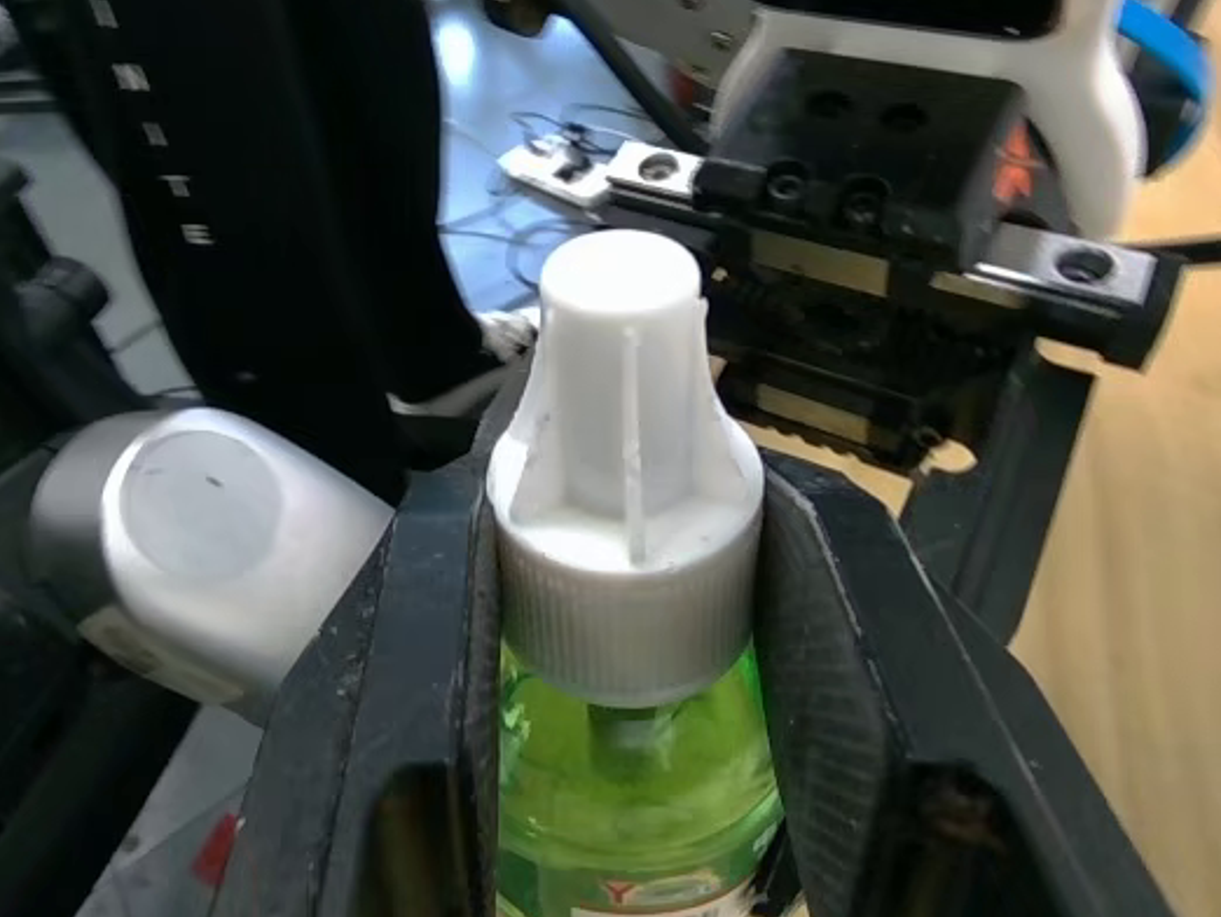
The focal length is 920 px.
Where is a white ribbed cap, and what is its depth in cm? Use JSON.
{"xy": [623, 483], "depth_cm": 7.9}
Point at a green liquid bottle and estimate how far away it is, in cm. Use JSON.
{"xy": [639, 815], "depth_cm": 9.4}
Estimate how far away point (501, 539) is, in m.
0.084
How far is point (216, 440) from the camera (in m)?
0.339
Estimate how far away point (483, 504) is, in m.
0.084
